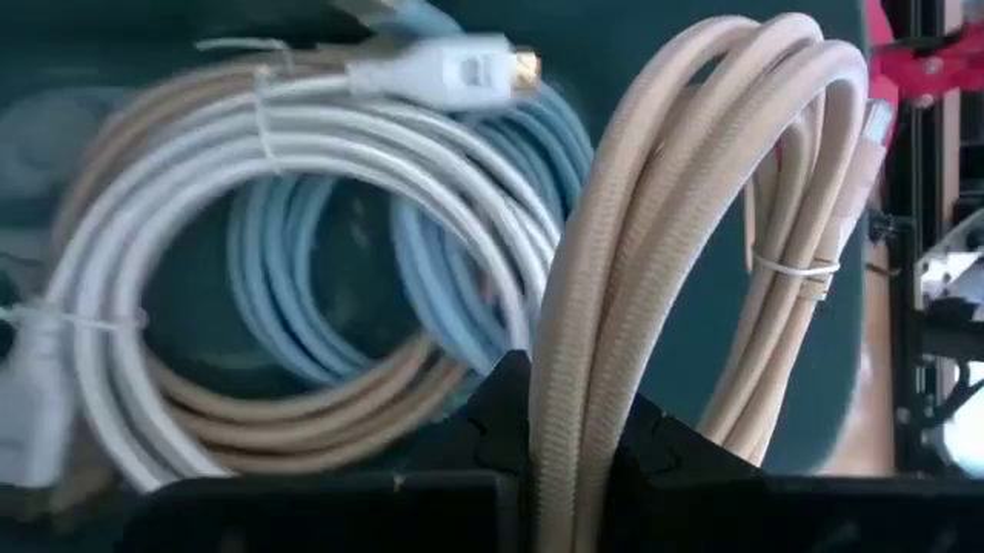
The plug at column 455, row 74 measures 19 millimeters across.
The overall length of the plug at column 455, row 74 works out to 53 millimeters.
